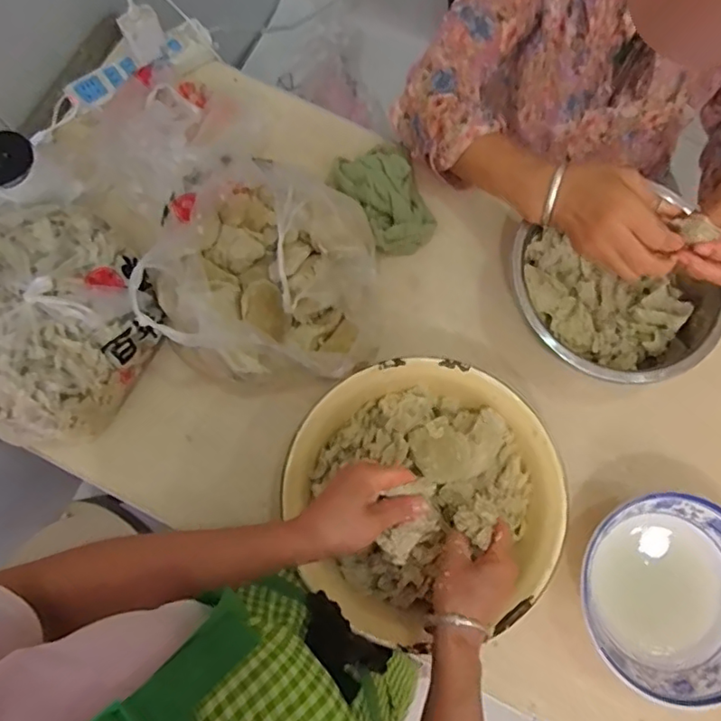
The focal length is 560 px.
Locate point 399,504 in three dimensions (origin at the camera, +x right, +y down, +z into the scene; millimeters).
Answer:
(34, 123, 477)

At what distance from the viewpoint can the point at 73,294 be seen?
0.563 metres

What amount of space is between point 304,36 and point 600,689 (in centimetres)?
104.9

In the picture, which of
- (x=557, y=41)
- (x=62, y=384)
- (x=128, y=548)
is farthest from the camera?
(x=557, y=41)

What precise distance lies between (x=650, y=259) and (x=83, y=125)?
67.0 cm

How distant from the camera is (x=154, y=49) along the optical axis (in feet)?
2.385

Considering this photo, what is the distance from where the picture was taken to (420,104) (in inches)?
26.59

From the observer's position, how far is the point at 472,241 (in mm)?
715

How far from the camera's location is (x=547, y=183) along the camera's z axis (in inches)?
22.47

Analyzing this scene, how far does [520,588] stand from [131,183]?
621mm

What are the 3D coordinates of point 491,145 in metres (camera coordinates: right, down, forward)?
(0.138, -0.227, 0.589)

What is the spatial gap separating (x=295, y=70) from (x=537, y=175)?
62.2 cm

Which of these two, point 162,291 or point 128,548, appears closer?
point 128,548

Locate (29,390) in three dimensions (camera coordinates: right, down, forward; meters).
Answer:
(-0.322, 0.029, 0.543)

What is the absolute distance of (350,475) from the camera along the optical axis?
18.66 inches

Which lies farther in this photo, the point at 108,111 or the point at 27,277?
the point at 108,111

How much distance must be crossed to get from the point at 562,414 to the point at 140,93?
608 mm

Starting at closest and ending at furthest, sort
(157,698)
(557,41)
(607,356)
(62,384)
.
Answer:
(157,698)
(62,384)
(607,356)
(557,41)

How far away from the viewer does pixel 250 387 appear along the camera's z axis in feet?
2.159

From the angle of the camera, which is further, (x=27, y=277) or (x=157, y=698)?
(x=27, y=277)

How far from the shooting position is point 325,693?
33.7 centimetres

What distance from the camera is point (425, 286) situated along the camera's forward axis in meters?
0.702

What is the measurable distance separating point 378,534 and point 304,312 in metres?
0.272
